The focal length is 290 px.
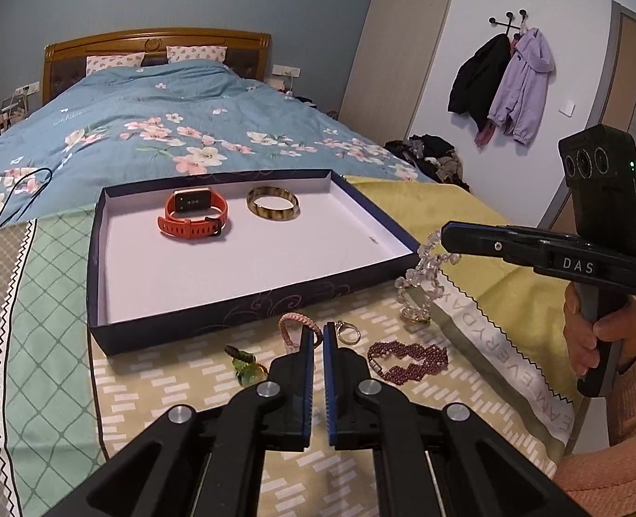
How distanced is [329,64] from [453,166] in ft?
4.972

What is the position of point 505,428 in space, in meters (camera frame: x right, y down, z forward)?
(0.152, 0.137, 0.163)

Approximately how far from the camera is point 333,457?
0.138m

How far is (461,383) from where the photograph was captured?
196 mm

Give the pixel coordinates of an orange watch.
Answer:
(195, 215)

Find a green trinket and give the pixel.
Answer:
(246, 366)

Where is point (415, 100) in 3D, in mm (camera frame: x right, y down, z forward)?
(727, -1174, 1803)

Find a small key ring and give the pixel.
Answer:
(347, 331)

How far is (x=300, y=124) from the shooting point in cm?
104.7

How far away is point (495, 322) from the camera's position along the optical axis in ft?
0.857

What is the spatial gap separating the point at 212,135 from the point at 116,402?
78.8cm

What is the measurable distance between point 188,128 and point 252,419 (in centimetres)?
84.7

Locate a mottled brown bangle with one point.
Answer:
(272, 203)

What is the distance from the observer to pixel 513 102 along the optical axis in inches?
43.27

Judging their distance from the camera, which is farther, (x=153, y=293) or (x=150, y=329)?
(x=153, y=293)

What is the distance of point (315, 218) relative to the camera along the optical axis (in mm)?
335

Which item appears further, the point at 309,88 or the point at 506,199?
the point at 309,88

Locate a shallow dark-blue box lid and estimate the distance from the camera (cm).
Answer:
(202, 327), 17.6 cm

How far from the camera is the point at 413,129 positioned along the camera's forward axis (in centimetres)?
190.2

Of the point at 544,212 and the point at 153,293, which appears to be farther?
the point at 544,212

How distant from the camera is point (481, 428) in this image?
0.057m

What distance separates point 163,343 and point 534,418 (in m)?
0.310

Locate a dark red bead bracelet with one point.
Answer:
(406, 362)
